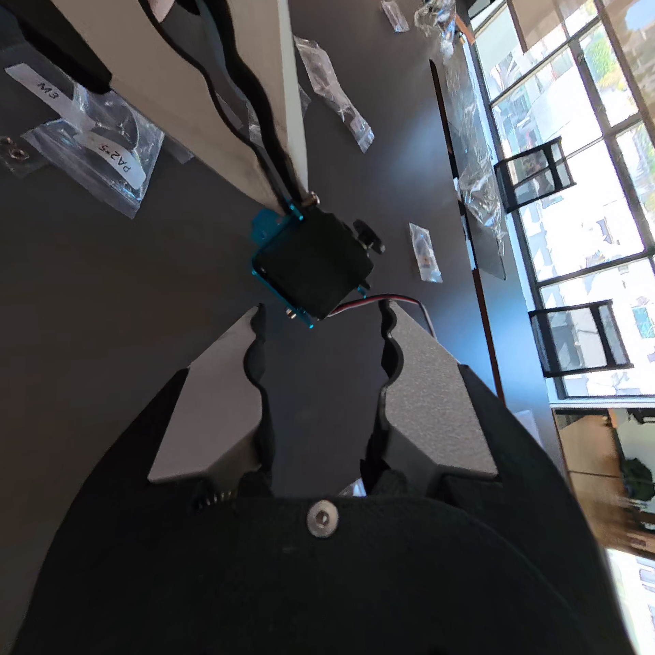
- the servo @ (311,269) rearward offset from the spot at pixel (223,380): 0.039 m
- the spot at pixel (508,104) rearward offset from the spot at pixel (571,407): 1.098 m
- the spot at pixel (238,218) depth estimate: 0.169 m
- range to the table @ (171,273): 0.139 m
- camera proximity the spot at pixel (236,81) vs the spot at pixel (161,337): the spot at pixel (236,81)
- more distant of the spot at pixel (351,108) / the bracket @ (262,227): the spot at pixel (351,108)
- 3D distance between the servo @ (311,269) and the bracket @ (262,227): 0.032 m
